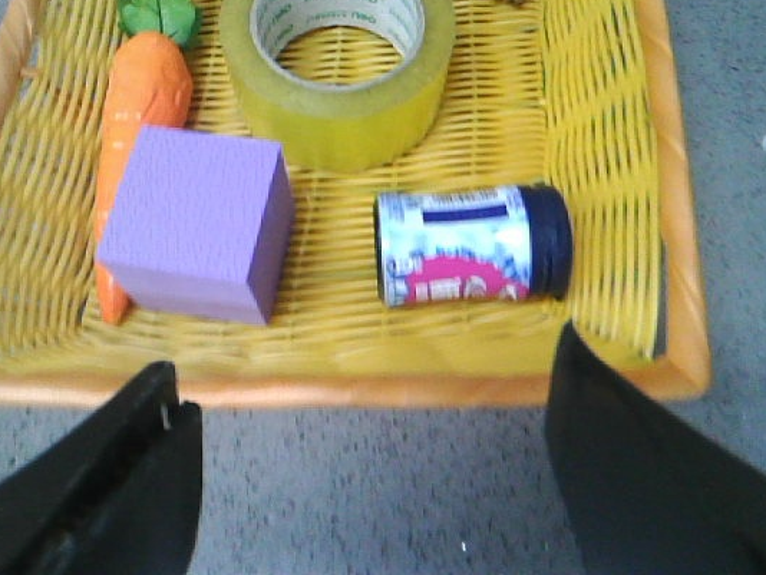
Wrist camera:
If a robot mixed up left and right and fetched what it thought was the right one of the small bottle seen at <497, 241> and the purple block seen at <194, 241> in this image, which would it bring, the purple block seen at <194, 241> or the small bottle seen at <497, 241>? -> The purple block
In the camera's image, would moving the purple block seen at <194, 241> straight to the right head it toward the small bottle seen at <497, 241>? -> Yes
